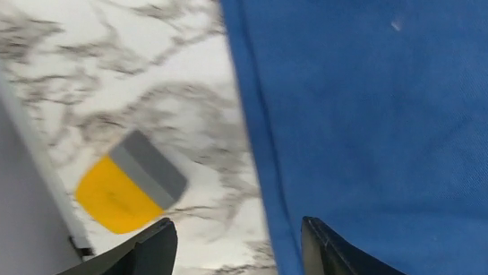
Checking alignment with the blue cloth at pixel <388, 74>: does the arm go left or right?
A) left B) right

B

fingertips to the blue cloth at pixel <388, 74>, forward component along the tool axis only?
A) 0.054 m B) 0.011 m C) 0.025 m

A

